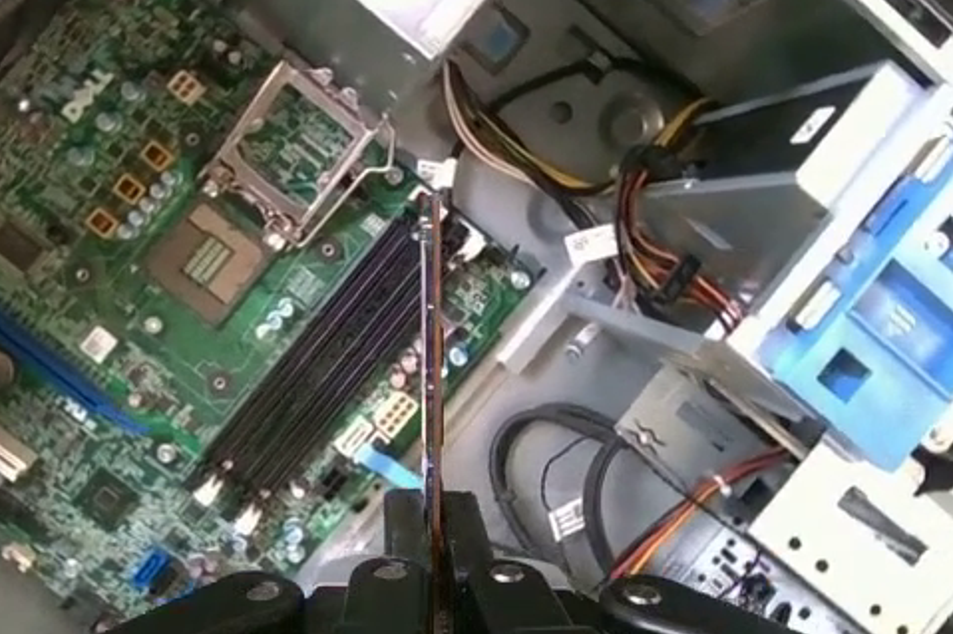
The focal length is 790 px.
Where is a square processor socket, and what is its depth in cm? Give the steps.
Pixel: (209, 259)
Edge pixels: (170, 229), (247, 289)
Size in pixels = √((247 − 170)² + (289 − 229)²) = 98 px
True size ≈ 4.1 cm
Depth = focal length × true size / size in pixels = 790 × 4.1 / 98 = 33.1 cm
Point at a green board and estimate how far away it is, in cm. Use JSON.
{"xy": [60, 203], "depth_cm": 33.4}
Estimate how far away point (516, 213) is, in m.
0.355
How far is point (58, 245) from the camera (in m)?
0.334
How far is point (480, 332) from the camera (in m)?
0.347
